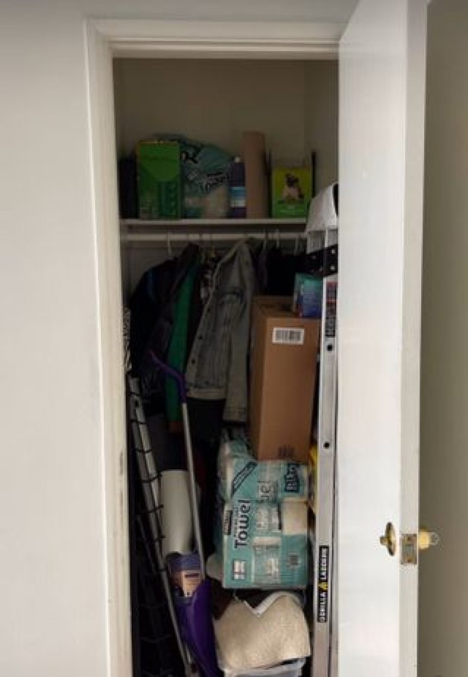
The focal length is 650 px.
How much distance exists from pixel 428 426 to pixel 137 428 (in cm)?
110

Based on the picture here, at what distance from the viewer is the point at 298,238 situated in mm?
2859

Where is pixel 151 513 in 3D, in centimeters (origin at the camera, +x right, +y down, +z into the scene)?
(-29, 62, 229)

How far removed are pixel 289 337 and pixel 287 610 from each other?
881 millimetres

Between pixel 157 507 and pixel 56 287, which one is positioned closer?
pixel 56 287

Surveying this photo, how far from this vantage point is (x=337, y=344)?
1.78 metres

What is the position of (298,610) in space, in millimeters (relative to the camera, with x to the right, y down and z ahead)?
(208, 879, 2100)

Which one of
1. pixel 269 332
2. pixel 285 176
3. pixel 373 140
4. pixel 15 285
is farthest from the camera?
pixel 285 176

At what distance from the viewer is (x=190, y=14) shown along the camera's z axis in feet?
4.98

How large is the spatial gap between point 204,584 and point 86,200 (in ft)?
4.55

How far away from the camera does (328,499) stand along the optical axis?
6.54ft

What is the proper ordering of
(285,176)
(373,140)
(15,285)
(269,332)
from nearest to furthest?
(373,140) < (15,285) < (269,332) < (285,176)

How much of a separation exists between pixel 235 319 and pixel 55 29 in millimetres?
1398

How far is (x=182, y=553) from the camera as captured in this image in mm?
2312

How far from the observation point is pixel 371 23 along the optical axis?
129cm

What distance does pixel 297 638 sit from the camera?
2051 mm

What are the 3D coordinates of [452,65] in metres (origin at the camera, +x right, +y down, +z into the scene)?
(0.45, -0.56, 1.33)

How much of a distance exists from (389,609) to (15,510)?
929mm

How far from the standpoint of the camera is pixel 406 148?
1.11 metres

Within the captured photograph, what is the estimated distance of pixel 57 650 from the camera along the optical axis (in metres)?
1.67

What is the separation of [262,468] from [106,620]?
70 centimetres

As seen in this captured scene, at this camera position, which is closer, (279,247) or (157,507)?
(157,507)

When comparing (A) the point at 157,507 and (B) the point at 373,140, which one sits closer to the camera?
(B) the point at 373,140
